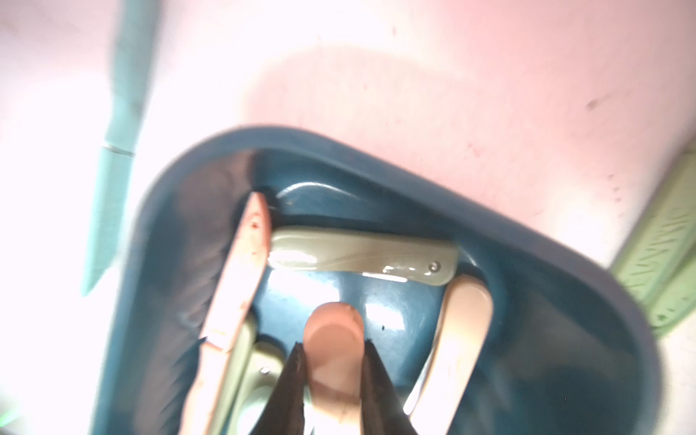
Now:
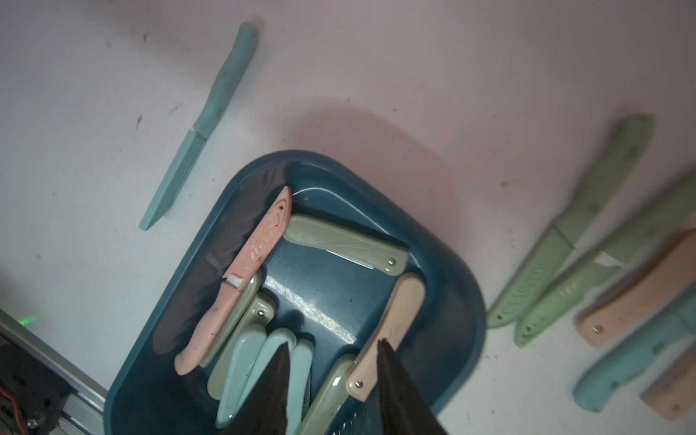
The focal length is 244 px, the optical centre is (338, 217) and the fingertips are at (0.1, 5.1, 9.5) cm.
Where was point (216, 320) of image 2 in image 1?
[208, 395]
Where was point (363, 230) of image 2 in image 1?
[381, 229]
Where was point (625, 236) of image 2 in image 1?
out of view
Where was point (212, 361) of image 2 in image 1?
out of view
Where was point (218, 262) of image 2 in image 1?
[190, 320]
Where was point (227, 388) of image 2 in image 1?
out of view
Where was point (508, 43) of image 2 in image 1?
out of view
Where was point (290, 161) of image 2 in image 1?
[249, 152]
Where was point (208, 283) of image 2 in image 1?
[184, 350]
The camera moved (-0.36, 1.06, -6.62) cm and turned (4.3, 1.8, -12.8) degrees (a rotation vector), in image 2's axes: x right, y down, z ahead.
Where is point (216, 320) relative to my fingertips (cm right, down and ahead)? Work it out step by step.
Same point in image 1: (208, 395)
Lens distortion: small
Corrected for the turn = (208, 395) rotated by (-4.3, -1.8, 12.8) degrees = (149, 391)
Shift in y = 391 − 320 = 71 px
Pixels from centre = 391 − 217 = 174 px
Depth = (focal length × move down − pixels from centre × move ahead) / shift = (244 × 1.06 − 174 × (-6.62)) / 71 = (258.64 − (-1151.88)) / 71 = 1410.52 / 71 = 19.9 cm
Right of the camera ≈ -10.0 cm
Down from the camera ≈ 7.8 cm
From the fingertips = (right, down, depth) − fingertips = (-10.0, 7.8, 19.9) − (0.1, 5.1, 9.5) = (-10.1, 2.7, 10.4) cm
Is that point where the fingertips would close? no
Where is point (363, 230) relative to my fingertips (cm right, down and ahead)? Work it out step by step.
Same point in image 1: (381, 229)
Lens distortion: small
Corrected for the turn = (381, 229) rotated by (-4.3, -1.8, 12.8) degrees = (368, 256)
Shift in y = 256 − 230 = 26 px
Pixels from centre = 256 − 217 = 39 px
Depth = (focal length × move down − pixels from centre × move ahead) / shift = (244 × 1.06 − 39 × (-6.62)) / 26 = (258.64 − (-258.18)) / 26 = 516.82 / 26 = 19.9 cm
Right of the camera = (x − centre x) × depth / focal length = (363 − 338) × 19.9 / 244 = 2.0 cm
Down from the camera = (y − centre y) × depth / focal length = (230 − 217) × 19.9 / 244 = 1.1 cm
From the fingertips = (right, down, depth) − fingertips = (2.0, 1.1, 19.9) − (0.1, 5.1, 9.5) = (1.9, -4.0, 10.4) cm
Is that point where the fingertips would close? no
